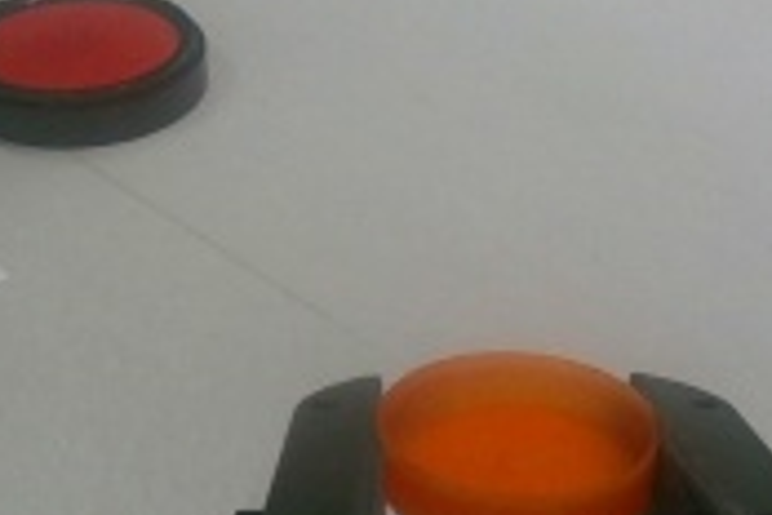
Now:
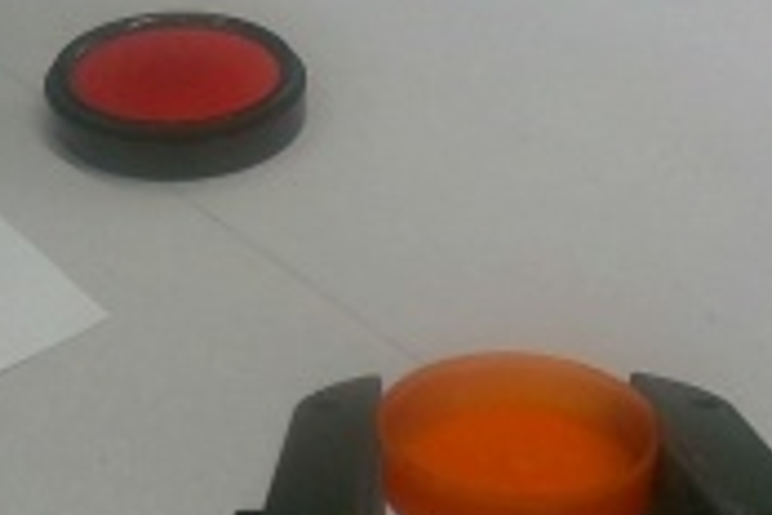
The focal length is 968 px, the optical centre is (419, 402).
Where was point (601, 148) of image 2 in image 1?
[497, 107]
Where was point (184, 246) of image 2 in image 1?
[84, 209]
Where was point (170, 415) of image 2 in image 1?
[67, 367]
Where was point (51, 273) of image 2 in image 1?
out of view
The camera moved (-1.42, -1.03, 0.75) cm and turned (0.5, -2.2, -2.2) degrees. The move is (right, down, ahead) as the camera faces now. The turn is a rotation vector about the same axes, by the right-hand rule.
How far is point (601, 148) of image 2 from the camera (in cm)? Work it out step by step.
In image 1: (497, 107)
Lens distortion: small
With the camera's turn undone = (497, 107) rotated by (-0.5, 2.2, 2.2) degrees = (545, 119)
Shift in x = 545 - 601 = -56 px
Pixels from centre = 545 - 419 = 126 px
Depth = (focal length · move right - pixels from centre · move ahead) / shift = (968 · (-1.42) - 126 · 0.75) / (-56) = (-1374.56 - 94.5) / (-56) = -1469.06 / (-56) = 26.2 cm
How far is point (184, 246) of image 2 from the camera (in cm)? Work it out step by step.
In image 1: (84, 209)
Lens distortion: small
With the camera's turn undone = (84, 209) rotated by (-0.5, 2.2, 2.2) degrees = (133, 208)
Shift in x = 133 - 184 = -51 px
Pixels from centre = 133 - 419 = -286 px
Depth = (focal length · move right - pixels from centre · move ahead) / shift = (968 · (-1.42) - (-286) · 0.75) / (-51) = (-1374.56 - (-214.5)) / (-51) = -1160.06 / (-51) = 22.7 cm
